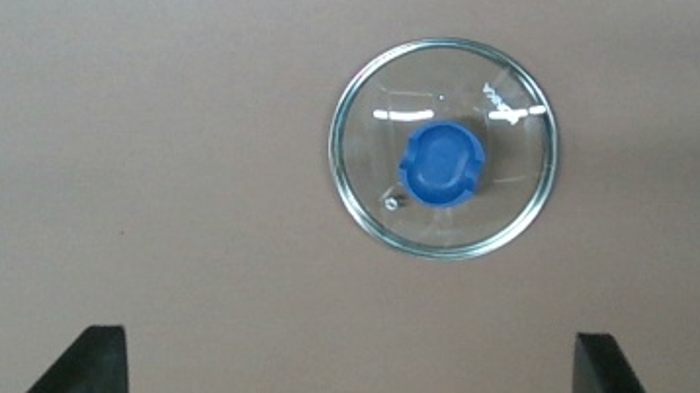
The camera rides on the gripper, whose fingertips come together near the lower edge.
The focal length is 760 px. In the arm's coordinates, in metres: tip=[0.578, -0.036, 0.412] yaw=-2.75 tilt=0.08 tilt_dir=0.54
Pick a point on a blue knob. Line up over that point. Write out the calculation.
Blue knob: at (442, 161)
Spot straight below the gripper: (426, 128)
Gap right in the picture: about 0.011 m
Gap up in the picture: about -0.023 m
Picture right, in the arm's axes = (cos(yaw), sin(yaw)) = (cos(-2.75), sin(-2.75)) = (-0.924, -0.382)
Picture up, in the arm's axes = (-sin(yaw), cos(yaw)) = (0.382, -0.924)
Move = gap right * picture right + gap up * picture up = 0.011 * (-0.924, -0.382) + (-0.023) * (0.382, -0.924) = (-0.019, 0.017) m
New position = tip + move = (0.578, -0.036) + (-0.019, 0.017) = (0.559, -0.019) m
Distance to move = sqrt((-0.019)^2 + 0.017^2) = 0.025 m
Already lined up (within 0.02 m)? 0.025 >= 0.02, so no
